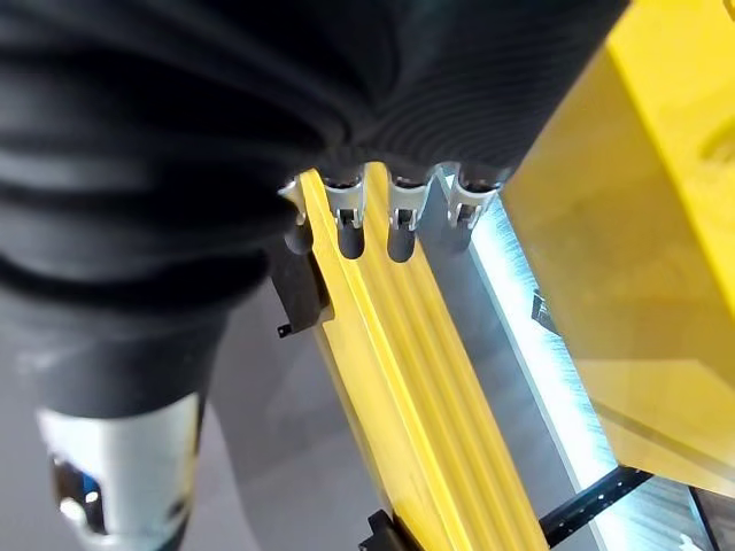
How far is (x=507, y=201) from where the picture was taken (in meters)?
0.69

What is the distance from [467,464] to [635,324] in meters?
0.45

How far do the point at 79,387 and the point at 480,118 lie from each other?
9.3cm

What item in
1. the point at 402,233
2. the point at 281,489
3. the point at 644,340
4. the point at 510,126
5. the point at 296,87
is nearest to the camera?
the point at 296,87

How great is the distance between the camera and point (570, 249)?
23.05 inches

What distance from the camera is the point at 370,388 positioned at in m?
0.29

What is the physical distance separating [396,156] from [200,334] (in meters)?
0.06

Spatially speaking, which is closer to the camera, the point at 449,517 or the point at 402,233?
the point at 402,233

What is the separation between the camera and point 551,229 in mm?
608

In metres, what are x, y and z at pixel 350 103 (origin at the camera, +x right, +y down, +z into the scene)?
(0.000, -0.033, 0.064)

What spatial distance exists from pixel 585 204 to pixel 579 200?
11 millimetres

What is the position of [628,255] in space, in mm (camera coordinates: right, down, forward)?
(376, -52, 491)

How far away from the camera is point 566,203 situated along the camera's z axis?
1.822 ft

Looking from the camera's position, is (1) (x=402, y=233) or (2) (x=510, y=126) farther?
(1) (x=402, y=233)

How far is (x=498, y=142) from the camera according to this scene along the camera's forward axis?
0.08m

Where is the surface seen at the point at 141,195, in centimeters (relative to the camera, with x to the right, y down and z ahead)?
(-2.9, -1.4, 5.1)

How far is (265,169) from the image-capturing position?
6.1 cm

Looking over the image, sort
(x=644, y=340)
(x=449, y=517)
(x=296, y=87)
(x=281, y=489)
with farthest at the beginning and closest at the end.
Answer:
(x=281, y=489)
(x=644, y=340)
(x=449, y=517)
(x=296, y=87)

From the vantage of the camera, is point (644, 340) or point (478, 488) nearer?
point (478, 488)

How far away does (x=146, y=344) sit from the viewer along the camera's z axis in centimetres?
6.4

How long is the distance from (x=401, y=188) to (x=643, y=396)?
0.64 meters

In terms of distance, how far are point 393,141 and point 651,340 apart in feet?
1.99

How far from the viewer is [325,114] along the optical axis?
0.06 metres
